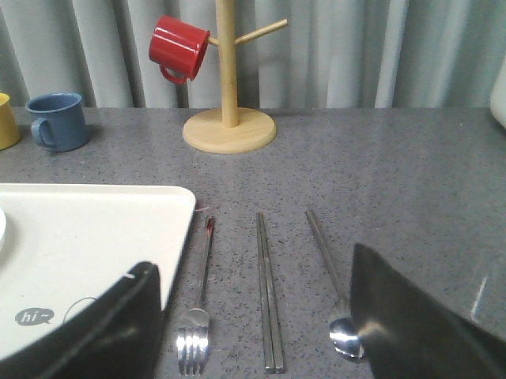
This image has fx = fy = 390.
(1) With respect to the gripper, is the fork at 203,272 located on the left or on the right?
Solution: left
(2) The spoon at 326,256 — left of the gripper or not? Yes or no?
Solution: no
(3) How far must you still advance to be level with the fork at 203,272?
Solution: 21.7 centimetres
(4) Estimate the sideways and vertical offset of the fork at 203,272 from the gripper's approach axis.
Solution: 4.9 centimetres left, 14.1 centimetres down
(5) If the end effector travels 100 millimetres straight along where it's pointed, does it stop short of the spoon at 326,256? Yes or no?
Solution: yes
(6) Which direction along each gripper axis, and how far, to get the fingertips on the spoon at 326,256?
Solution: 7.0 centimetres right, 13.4 centimetres down, 23.6 centimetres forward
